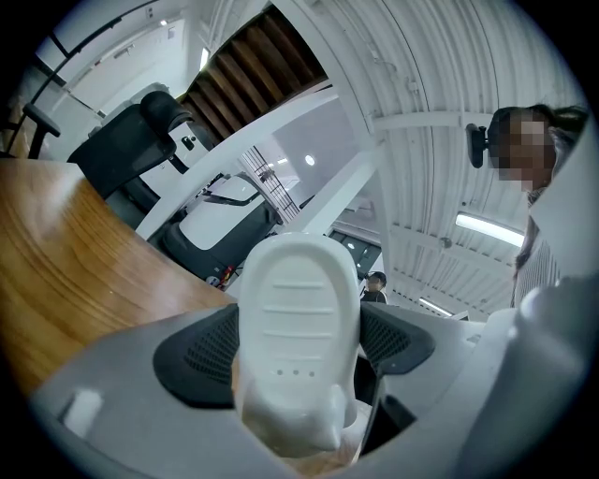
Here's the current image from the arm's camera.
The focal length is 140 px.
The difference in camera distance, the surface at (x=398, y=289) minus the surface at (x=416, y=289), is 1.19 m.
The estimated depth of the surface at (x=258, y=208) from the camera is 1.34 m.
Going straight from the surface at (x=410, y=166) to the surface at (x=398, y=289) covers 5.19 m.
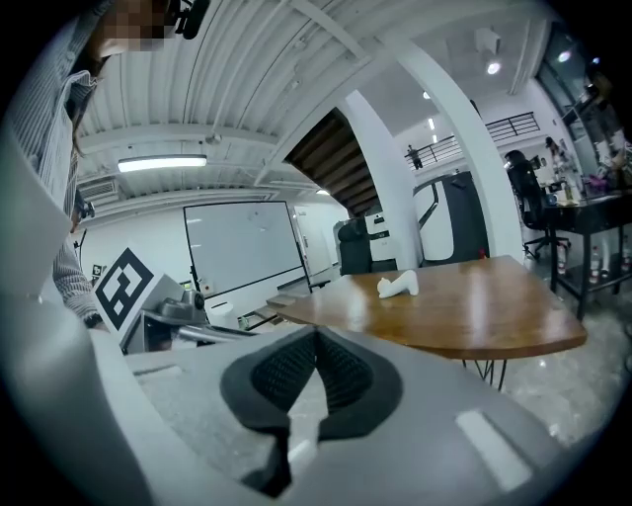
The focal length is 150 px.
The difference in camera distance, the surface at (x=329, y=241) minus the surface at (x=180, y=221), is 2.34 m.
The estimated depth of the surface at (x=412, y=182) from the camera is 2.90 m.
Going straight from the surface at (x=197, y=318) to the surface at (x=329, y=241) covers 4.59 m.
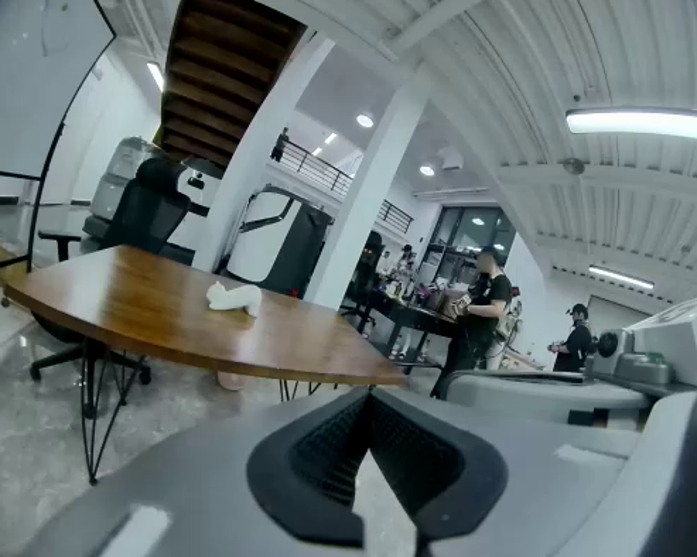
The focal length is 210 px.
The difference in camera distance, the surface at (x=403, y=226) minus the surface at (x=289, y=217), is 5.75 m.
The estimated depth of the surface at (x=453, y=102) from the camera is 1.63 m.
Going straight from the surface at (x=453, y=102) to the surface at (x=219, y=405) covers 3.11 m.
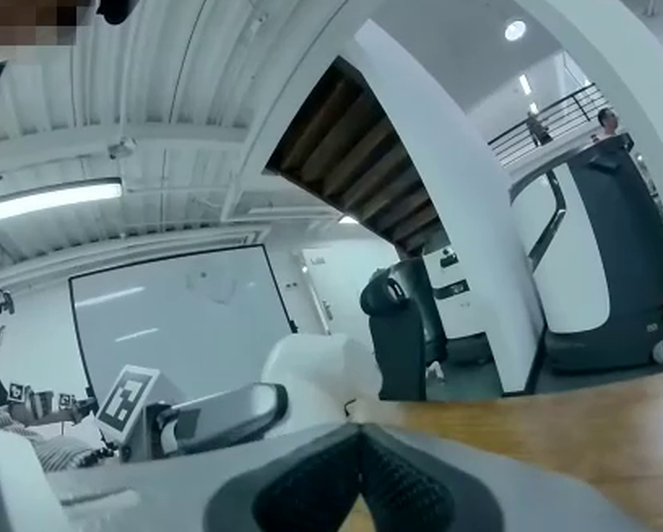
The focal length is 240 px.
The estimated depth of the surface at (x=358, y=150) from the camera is 2.31 m.
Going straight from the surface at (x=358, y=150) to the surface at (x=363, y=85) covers 0.63 m.
